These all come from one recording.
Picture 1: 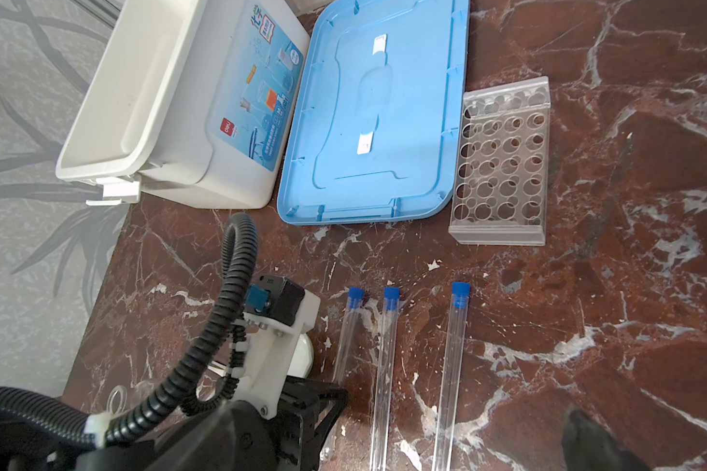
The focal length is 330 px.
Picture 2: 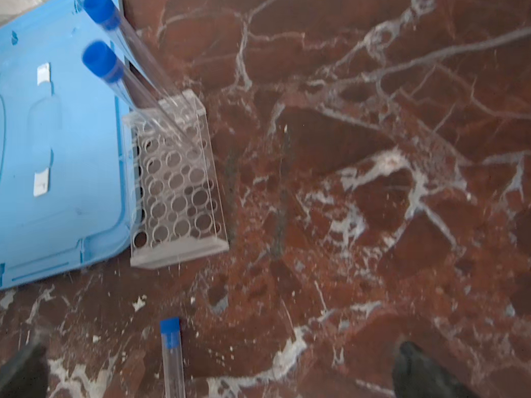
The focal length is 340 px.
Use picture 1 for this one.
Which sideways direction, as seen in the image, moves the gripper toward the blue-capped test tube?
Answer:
Right
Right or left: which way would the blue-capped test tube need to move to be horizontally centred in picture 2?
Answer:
Right
